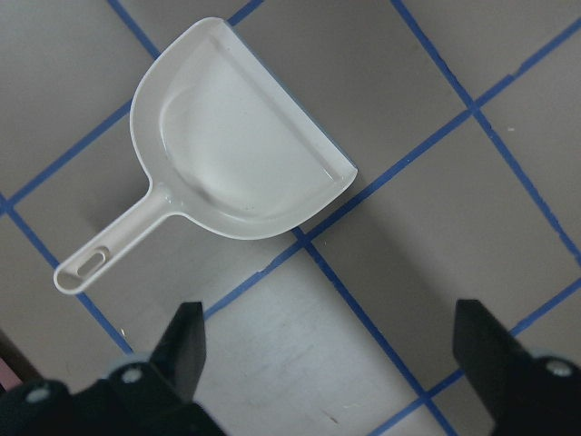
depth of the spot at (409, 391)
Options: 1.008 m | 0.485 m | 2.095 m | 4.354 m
0.485 m
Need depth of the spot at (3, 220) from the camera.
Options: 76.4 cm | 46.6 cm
46.6 cm
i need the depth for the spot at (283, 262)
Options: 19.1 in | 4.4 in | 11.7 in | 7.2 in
19.1 in
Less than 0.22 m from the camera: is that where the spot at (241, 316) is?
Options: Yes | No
No
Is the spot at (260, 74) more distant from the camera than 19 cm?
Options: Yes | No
Yes
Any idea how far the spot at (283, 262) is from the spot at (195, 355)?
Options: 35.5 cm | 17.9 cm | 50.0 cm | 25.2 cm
35.5 cm
